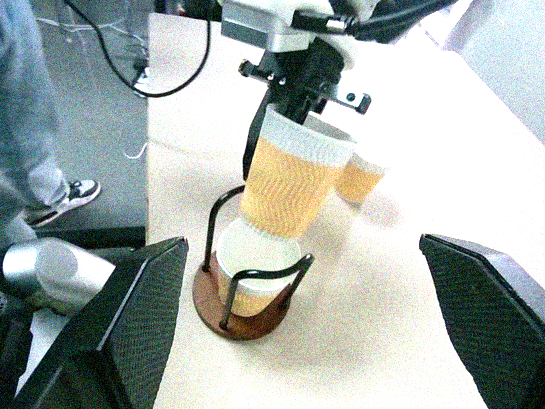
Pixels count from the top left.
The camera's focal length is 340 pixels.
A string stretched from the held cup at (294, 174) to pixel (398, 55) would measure 737 mm.
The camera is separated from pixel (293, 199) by 237 mm.
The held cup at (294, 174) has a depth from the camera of 223 mm.
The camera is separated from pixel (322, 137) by 206 mm.
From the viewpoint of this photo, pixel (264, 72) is 248 mm away.
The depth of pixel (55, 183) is 1021 mm.
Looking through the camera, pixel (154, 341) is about 76 mm away.
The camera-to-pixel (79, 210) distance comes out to 1178 mm.
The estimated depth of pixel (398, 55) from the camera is 805 mm.
